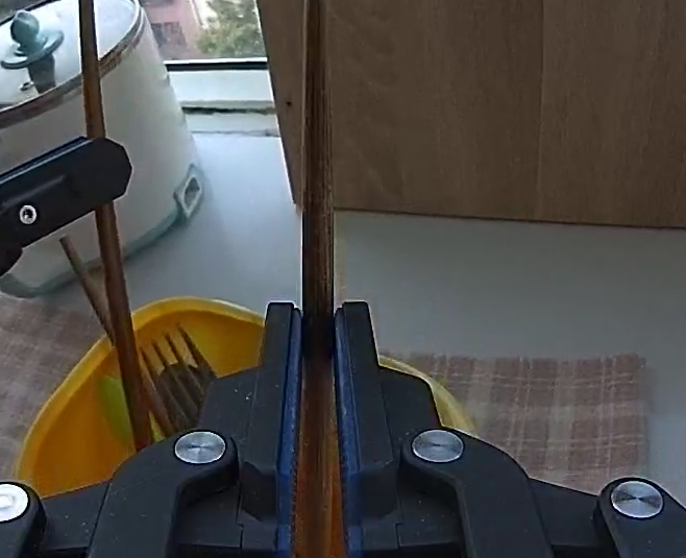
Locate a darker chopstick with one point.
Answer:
(313,138)

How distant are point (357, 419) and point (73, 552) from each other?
4.1cm

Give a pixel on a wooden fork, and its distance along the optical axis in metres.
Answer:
(179, 367), 0.244 metres

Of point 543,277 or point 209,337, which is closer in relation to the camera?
point 209,337

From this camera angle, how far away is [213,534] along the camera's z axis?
7.3 cm

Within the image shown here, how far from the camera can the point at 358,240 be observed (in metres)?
0.440

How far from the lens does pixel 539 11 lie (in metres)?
0.323

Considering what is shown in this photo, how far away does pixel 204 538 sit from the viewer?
0.072 m

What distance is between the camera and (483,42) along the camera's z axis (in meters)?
0.346

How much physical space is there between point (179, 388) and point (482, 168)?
0.253m

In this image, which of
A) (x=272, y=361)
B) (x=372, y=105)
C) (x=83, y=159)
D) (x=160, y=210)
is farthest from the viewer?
(x=160, y=210)

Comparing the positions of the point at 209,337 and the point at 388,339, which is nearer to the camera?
the point at 209,337

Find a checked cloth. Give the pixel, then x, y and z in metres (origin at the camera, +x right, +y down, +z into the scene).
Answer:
[537, 388], at (0.108, 0.064, 0.346)

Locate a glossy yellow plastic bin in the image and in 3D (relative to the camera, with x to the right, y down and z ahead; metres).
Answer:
(78, 399), at (-0.098, 0.049, 0.226)

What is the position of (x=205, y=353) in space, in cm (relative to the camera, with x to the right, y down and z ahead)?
(-5.4, 3.0, 25.2)

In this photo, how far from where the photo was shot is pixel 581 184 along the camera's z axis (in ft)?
1.294

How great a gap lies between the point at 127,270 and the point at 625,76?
1.184ft

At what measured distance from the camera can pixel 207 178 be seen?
50.5 centimetres

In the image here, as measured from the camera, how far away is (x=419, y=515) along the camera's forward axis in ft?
0.250

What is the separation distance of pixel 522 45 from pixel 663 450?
0.241 metres

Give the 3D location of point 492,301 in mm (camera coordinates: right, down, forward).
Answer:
(92, 16, 392)
